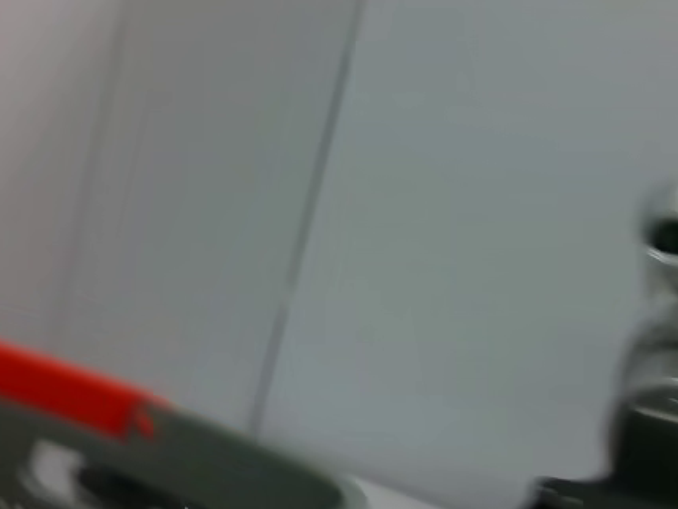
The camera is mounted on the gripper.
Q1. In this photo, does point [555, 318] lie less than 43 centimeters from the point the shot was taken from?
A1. No

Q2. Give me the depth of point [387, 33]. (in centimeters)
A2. 86.8 centimeters

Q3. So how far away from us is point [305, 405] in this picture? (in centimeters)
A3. 93.4 centimeters

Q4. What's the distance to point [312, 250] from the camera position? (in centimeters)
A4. 90.9 centimeters

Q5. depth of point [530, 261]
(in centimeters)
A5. 85.4 centimeters

